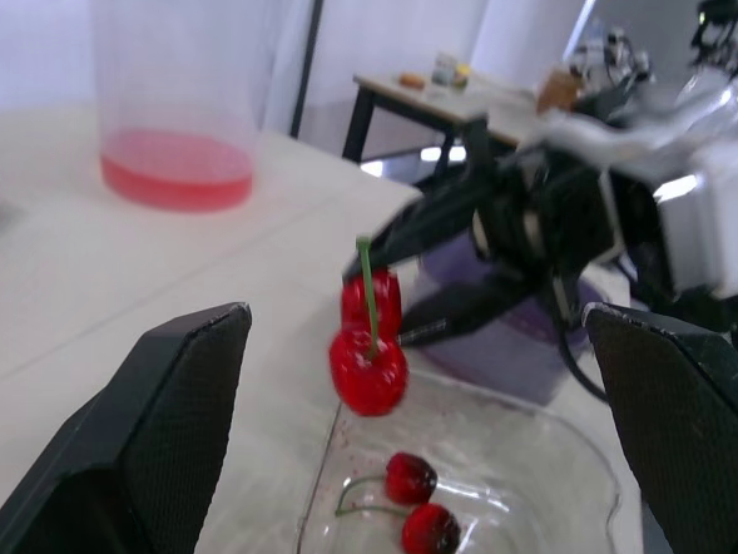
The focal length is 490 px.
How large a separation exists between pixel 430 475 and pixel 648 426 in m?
0.23

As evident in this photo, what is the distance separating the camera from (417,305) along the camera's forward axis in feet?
0.66

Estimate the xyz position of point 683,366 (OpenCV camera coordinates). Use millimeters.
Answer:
(45, 13, 69)

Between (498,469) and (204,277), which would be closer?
(498,469)

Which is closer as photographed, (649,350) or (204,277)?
(649,350)

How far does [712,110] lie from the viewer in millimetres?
195

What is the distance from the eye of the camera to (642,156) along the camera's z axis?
0.551ft

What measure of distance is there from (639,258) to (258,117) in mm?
467

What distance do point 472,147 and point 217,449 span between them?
151 mm

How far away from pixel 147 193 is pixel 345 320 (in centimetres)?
41.0

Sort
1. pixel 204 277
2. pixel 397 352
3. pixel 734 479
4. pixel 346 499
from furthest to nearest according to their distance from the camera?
pixel 204 277, pixel 346 499, pixel 397 352, pixel 734 479

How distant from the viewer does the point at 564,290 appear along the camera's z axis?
0.652 feet

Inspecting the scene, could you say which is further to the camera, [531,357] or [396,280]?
[531,357]

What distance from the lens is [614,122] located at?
20.8cm

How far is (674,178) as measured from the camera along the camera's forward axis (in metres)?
0.14

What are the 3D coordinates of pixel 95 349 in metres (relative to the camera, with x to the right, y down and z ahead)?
(-0.183, 0.048, 0.330)

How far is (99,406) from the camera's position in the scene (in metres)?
0.06

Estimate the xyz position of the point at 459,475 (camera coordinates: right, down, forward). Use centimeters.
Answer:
(5.9, 12.8, 31.7)

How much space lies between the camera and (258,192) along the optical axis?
0.61 m

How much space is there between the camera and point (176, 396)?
67mm

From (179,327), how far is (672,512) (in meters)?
0.08

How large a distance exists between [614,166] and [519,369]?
0.21 metres

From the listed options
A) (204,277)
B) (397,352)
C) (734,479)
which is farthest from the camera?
(204,277)
